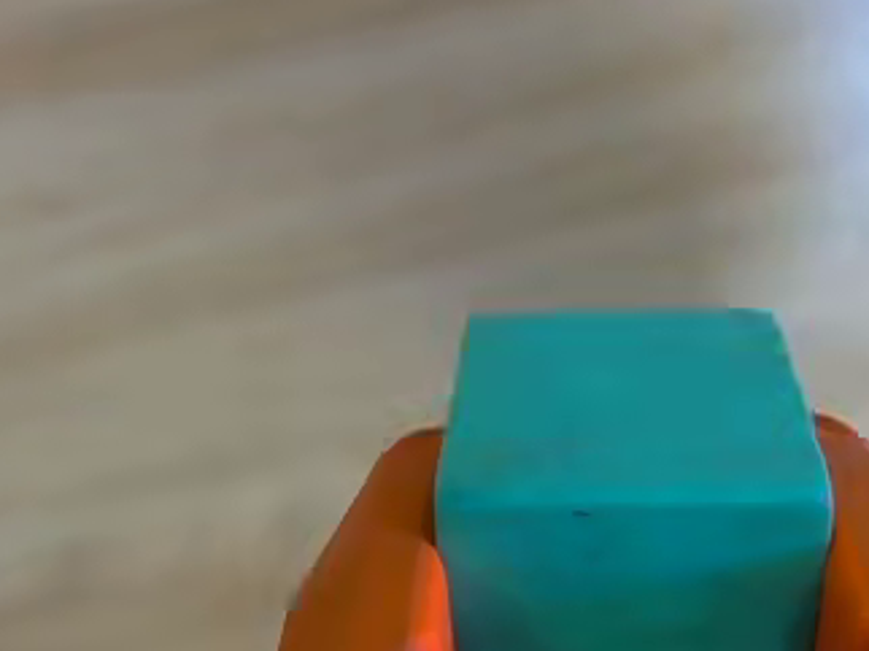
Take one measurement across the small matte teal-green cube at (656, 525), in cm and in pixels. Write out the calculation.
True size: about 3.9 cm
Endpoints: (438, 525), (832, 525)
Size in the image = 832 - 438 = 394 px
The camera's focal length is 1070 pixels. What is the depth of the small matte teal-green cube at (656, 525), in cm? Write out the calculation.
Distance from the camera = focal length * true size / size in the image = 1070 * 3.9 / 394 = 10.6 cm
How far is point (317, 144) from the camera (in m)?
0.162
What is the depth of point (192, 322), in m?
0.180
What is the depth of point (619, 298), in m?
0.172
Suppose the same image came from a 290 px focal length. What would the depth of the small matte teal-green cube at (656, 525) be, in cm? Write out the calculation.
Distance from the camera = focal length * true size / size in the image = 290 * 3.9 / 394 = 2.9 cm
